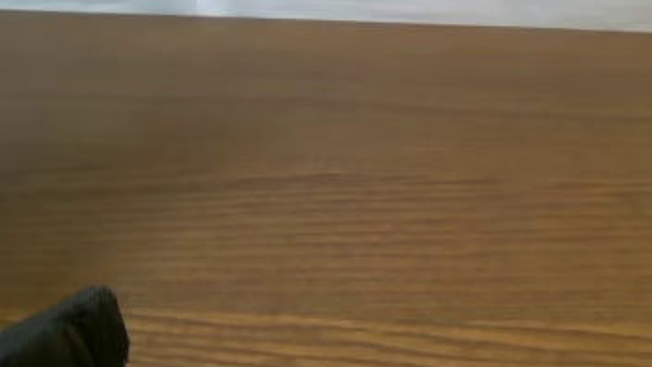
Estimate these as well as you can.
ok so the spot at pixel <544, 163> and the spot at pixel <636, 0>, which one is further away from the camera in this shot

It would be the spot at pixel <636, 0>.

ok so the spot at pixel <574, 8> and the spot at pixel <645, 157>, which one is further away from the camera in this shot

It would be the spot at pixel <574, 8>.

ok so the spot at pixel <110, 224> and the spot at pixel <328, 62>, which one is further away from the camera in this shot

It would be the spot at pixel <328, 62>.

Is the spot at pixel <282, 90> in excess of 100 cm from the lens?

no

How far is the spot at pixel <544, 163> located from the spot at pixel <110, 224>?

Roughly 28.5 cm.

